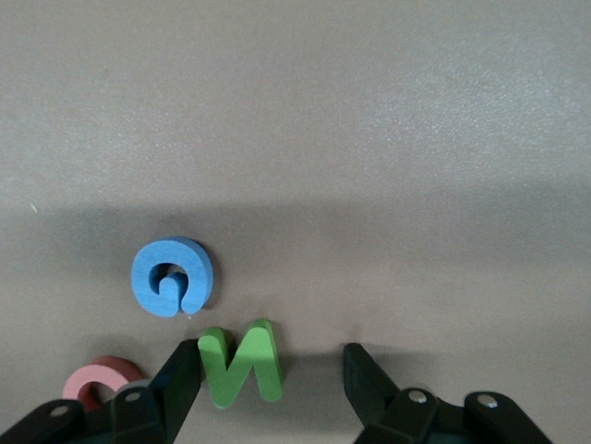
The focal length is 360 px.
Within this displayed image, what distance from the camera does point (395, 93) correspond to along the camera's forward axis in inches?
5.27

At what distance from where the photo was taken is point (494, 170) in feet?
0.441

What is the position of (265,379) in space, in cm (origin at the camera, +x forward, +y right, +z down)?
(14.3, -1.3, 6.3)

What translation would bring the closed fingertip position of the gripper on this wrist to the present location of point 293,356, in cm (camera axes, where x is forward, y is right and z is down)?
(-1.5, 0.9, -0.4)

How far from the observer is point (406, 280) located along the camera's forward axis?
0.465ft

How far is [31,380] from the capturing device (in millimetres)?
160

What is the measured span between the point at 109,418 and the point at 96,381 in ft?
0.161

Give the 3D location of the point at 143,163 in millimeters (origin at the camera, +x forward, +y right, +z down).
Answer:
(144, -62, -24)

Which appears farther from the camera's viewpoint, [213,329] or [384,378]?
[213,329]

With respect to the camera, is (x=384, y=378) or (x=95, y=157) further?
(x=95, y=157)

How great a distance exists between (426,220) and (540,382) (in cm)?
8.1

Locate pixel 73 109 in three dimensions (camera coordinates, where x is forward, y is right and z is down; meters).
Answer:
(0.144, -0.091, -0.046)

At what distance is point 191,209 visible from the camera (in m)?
0.145

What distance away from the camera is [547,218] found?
13.5cm

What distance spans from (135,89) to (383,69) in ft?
0.318

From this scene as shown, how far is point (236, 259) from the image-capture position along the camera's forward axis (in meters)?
0.146

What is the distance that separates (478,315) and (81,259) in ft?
0.543

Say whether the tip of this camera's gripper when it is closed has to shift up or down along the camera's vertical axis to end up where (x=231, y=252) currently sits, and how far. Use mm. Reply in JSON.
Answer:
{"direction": "up", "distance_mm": 48}

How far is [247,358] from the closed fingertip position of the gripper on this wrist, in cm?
2.4

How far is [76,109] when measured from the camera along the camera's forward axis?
14.3 cm

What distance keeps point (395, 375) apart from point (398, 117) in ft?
0.338

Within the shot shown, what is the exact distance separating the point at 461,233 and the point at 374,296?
0.137ft

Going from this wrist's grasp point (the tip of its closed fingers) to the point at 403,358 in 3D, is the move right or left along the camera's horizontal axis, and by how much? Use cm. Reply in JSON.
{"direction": "right", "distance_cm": 5.4}

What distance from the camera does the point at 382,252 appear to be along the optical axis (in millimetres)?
141
